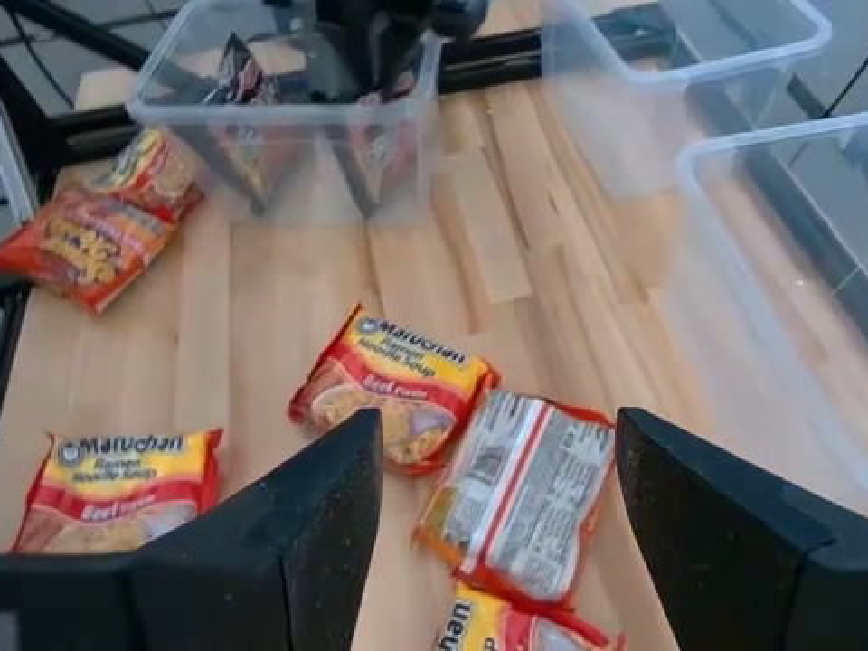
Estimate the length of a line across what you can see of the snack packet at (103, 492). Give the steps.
Actual size ≈ 13.7 cm
Opposite edges: (28, 495), (215, 488)
Size in the image = sqrt((215 - 28)^2 + (495 - 488)^2) = 187 px
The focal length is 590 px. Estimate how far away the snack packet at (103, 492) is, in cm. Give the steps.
Depth = focal length * actual size / size in the image = 590 * 13.7 / 187 = 43.2 cm
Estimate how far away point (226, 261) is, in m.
0.576
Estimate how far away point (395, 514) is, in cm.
43.1
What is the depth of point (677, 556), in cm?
8.4
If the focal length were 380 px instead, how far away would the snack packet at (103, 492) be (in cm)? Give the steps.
Depth = focal length * actual size / size in the image = 380 * 13.7 / 187 = 27.8 cm
